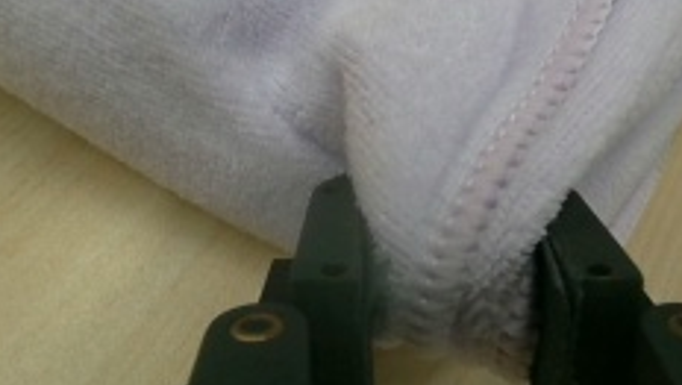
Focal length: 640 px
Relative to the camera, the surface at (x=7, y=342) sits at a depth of 0.105 metres.
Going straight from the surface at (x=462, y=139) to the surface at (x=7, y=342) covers 0.079 metres.
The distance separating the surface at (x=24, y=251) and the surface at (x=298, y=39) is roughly 0.059 metres.
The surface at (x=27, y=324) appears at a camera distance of 0.107 metres.
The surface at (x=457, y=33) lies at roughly 0.095 metres from the camera.
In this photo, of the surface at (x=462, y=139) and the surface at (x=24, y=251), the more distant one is the surface at (x=24, y=251).
